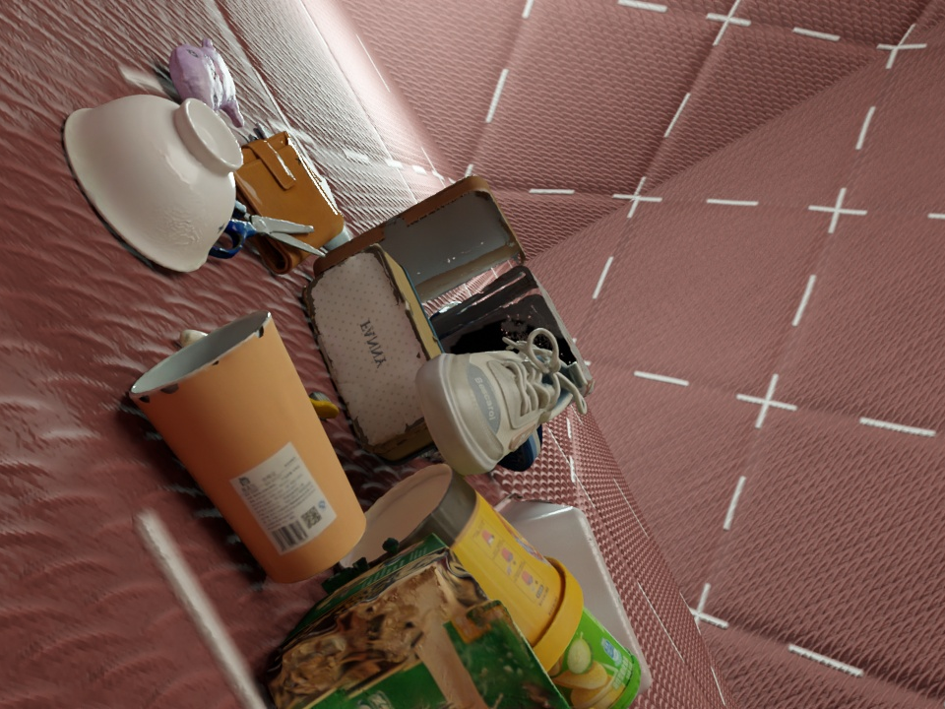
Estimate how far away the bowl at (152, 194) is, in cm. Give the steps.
Edge pixels: (66, 156), (243, 156)
Actual size ≈ 10.8 cm
Apparent size = 243 - 66 = 177 px
Focal length ≈ 900 px
Distance from the camera = focal length · actual size / apparent size = 900 · 10.8 / 177 = 54.9 cm
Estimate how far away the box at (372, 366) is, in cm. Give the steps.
Edge pixels: (341, 259), (424, 452)
Actual size ≈ 17.3 cm
Apparent size = √((424 - 341)² + (452 - 259)²) = 210 px
Distance from the camera = focal length · actual size / apparent size = 900 · 17.3 / 210 = 74.1 cm
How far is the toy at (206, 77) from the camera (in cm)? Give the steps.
Edge pixels: (203, 39), (238, 127)
Actual size ≈ 8.1 cm
Apparent size = √((238 - 203)² + (127 - 39)²) = 95 px
Distance from the camera = focal length · actual size / apparent size = 900 · 8.1 / 95 = 76.7 cm
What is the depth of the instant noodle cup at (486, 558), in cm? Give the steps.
Edge pixels: (368, 508), (580, 618)
Actual size ≈ 14.9 cm
Apparent size = √((580 - 368)² + (618 - 508)²) = 239 px
Distance from the camera = focal length · actual size / apparent size = 900 · 14.9 / 239 = 56.1 cm
